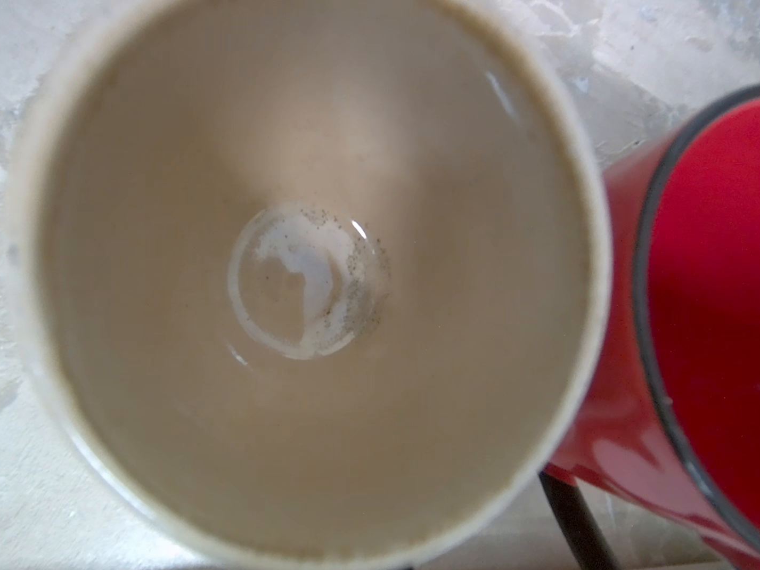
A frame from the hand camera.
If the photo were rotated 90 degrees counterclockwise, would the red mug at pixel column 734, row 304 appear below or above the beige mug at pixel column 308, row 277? Above
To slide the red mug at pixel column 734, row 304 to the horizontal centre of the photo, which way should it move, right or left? Left
